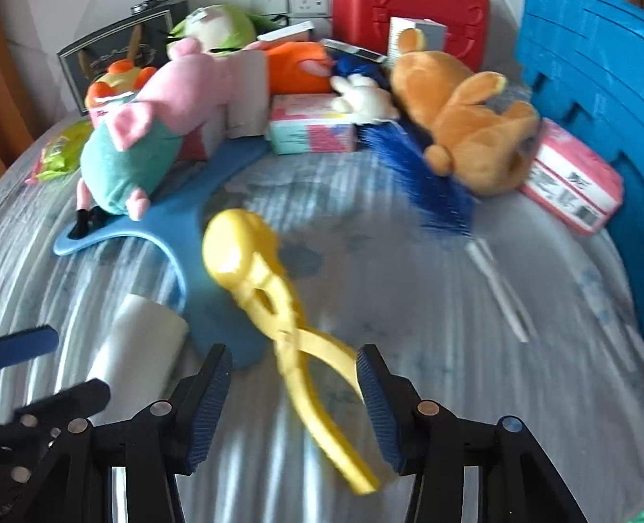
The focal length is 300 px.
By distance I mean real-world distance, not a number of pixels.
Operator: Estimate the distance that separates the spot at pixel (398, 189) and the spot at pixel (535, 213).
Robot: The spot at pixel (398, 189) and the spot at pixel (535, 213) sit about 6.4 in from each other.
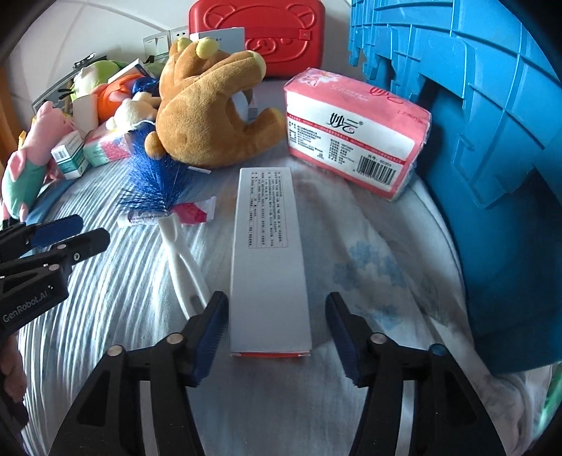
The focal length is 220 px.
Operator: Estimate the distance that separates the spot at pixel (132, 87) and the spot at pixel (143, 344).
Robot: The spot at pixel (132, 87) and the spot at pixel (143, 344) sit about 12.4 in from each other.
